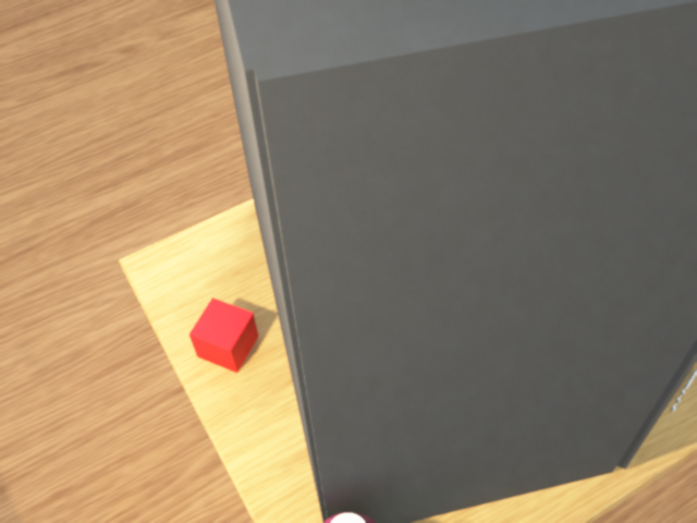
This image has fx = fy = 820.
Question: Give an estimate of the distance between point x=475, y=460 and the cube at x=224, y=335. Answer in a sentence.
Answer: A straight line from point x=475, y=460 to the cube at x=224, y=335 would be 287 millimetres long.

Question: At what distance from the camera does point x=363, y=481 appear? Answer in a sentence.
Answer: The camera sees point x=363, y=481 at a depth of 634 millimetres.

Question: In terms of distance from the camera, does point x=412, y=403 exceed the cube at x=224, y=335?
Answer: No

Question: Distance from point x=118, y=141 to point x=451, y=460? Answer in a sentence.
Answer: A straight line from point x=451, y=460 to point x=118, y=141 would be 1821 millimetres long.

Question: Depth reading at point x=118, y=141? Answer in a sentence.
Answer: Measured from the camera, point x=118, y=141 is 2247 millimetres away.

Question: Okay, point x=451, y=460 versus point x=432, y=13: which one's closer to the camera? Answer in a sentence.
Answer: Measured from the camera, the closer of point x=451, y=460 and point x=432, y=13 is point x=432, y=13.

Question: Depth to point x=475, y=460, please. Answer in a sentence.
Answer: Looking through the camera, point x=475, y=460 is about 655 millimetres away.

